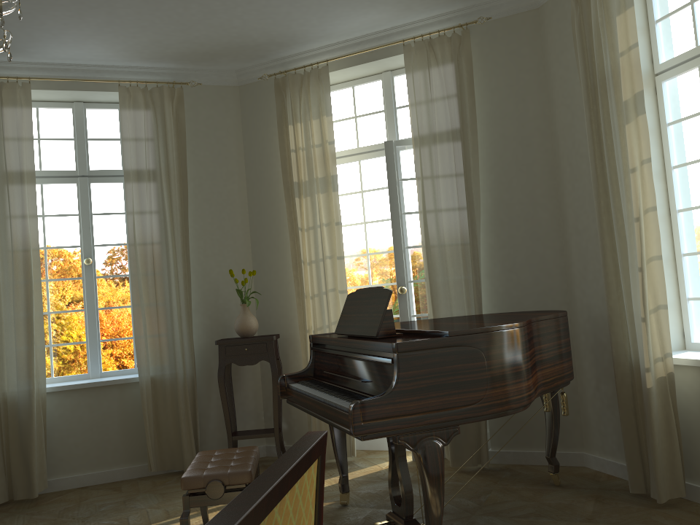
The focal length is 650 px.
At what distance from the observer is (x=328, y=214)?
5564 mm

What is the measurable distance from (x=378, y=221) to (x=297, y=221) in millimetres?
737

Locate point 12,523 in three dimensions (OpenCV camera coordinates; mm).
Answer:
(-2381, 1845, 4583)

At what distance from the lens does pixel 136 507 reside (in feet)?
15.5

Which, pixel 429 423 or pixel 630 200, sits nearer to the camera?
pixel 429 423

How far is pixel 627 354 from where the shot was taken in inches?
161

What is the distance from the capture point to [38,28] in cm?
487

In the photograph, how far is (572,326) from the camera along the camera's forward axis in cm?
483

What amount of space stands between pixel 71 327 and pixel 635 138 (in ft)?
15.8

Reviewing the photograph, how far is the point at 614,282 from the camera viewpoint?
4134 mm

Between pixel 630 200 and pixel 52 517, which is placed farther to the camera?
pixel 52 517

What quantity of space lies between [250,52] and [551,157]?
2.72 metres

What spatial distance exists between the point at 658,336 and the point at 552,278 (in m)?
1.18

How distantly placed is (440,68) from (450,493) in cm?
320

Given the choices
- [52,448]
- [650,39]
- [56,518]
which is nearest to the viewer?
[650,39]

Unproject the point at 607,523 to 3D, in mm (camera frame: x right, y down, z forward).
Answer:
(1445, 1469, 3632)

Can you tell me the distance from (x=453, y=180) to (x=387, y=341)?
2.23m

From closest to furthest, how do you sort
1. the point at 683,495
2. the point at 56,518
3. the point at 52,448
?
the point at 683,495
the point at 56,518
the point at 52,448

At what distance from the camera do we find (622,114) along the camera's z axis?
13.1 feet

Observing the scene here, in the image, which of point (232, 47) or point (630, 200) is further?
point (232, 47)

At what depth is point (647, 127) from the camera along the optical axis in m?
3.83

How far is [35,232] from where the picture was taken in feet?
17.5

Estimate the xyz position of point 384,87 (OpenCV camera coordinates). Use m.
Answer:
(0.31, -1.58, 5.83)
